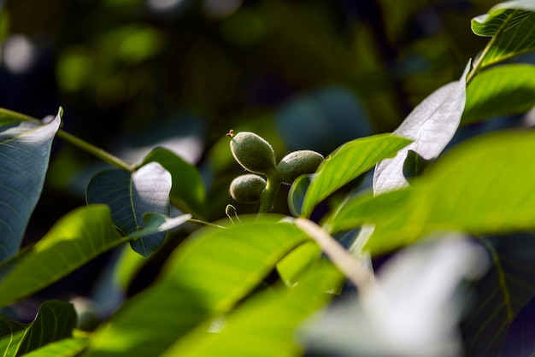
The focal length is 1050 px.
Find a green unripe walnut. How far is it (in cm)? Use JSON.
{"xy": [298, 165], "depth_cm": 46.5}
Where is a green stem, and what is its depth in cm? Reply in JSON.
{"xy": [96, 151], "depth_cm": 50.1}
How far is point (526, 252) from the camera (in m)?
0.462
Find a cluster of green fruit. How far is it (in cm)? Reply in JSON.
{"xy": [266, 167], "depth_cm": 47.1}
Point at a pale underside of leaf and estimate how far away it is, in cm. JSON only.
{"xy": [425, 133], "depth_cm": 41.5}
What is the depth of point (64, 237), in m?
0.369
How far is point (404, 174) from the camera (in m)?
0.414
